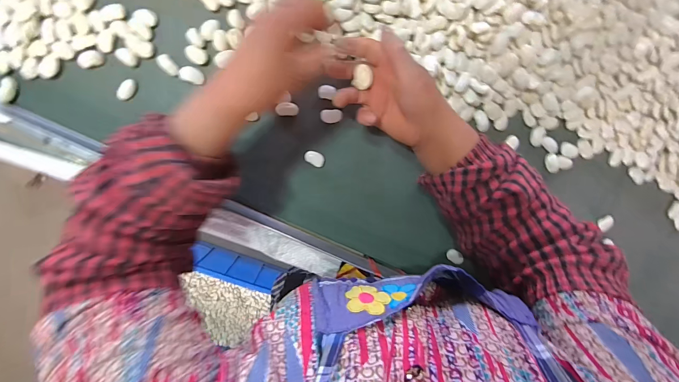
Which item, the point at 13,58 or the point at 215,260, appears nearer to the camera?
the point at 13,58

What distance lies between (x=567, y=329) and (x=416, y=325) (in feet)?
0.367

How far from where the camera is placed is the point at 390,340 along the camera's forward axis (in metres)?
0.241

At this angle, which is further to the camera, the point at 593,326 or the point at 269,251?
the point at 269,251

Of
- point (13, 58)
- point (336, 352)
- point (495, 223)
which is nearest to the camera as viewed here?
point (336, 352)

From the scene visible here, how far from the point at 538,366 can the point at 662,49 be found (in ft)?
1.280

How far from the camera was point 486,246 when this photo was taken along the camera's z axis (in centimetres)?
34.1

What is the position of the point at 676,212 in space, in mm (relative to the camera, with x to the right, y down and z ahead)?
(467, 30, 445)

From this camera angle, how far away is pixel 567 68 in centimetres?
37.8

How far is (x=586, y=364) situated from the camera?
21.8cm

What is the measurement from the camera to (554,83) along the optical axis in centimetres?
38.6

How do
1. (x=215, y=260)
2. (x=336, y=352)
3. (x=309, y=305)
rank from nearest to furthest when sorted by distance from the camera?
(x=336, y=352)
(x=309, y=305)
(x=215, y=260)

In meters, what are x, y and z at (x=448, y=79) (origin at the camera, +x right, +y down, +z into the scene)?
(0.129, -0.131, 0.378)

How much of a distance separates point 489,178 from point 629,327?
151 mm

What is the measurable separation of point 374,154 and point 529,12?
0.227 meters

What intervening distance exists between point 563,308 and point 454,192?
0.427ft

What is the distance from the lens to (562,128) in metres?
0.407

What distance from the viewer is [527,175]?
12.22 inches

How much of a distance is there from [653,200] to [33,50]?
2.605 ft

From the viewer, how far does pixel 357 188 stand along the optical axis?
1.356 ft

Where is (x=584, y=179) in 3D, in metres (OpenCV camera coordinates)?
(0.326, -0.015, 0.428)

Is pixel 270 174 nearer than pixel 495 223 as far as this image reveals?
No

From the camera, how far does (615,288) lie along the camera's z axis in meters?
0.274
